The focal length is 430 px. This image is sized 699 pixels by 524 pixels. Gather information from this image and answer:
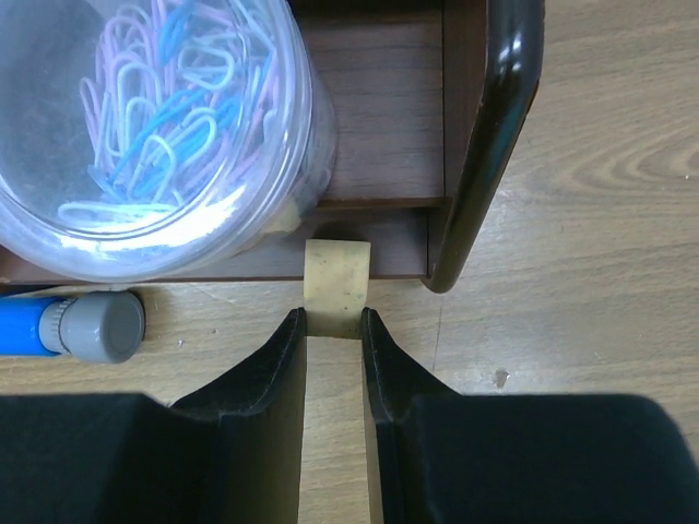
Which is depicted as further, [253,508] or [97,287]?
[97,287]

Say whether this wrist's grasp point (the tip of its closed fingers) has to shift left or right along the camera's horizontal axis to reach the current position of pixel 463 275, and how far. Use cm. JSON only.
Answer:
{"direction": "right", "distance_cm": 5.8}

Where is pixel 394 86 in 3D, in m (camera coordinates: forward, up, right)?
(0.110, 0.046, 0.011)

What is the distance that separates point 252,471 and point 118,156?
0.060 metres

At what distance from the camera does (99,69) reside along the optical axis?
3.00 inches

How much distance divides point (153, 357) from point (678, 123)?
0.883ft

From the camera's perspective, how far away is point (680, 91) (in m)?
0.191

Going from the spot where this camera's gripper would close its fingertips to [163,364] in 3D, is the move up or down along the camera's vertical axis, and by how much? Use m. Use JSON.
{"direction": "down", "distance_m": 0.029}

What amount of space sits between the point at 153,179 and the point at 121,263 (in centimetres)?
1.6

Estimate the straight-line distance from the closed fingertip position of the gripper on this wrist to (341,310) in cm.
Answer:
0.4

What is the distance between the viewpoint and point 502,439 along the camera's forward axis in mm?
32

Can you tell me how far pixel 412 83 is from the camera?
0.110m

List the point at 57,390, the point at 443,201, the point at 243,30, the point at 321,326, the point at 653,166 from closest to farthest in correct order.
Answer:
the point at 243,30 < the point at 443,201 < the point at 321,326 < the point at 653,166 < the point at 57,390

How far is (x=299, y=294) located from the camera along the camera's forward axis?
20.5 cm

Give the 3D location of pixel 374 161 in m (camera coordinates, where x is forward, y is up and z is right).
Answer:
(0.112, 0.027, 0.006)

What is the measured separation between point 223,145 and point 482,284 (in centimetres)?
15.3

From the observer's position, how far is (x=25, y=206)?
0.232 ft

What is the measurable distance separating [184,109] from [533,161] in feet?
0.544

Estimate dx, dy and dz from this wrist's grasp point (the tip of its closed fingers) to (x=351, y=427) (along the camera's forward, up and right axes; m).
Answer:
(0.056, -0.059, 0.005)

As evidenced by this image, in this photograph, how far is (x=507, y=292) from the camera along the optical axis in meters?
0.199

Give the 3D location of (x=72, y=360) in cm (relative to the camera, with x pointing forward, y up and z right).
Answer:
(21.2, -4.8, -14.0)

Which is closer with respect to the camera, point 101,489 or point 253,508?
point 101,489

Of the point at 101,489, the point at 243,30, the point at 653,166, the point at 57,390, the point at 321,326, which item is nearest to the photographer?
the point at 101,489

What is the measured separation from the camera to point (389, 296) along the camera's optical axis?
0.202 metres

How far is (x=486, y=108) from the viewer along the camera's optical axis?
75mm

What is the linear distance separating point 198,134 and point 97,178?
2.0 cm
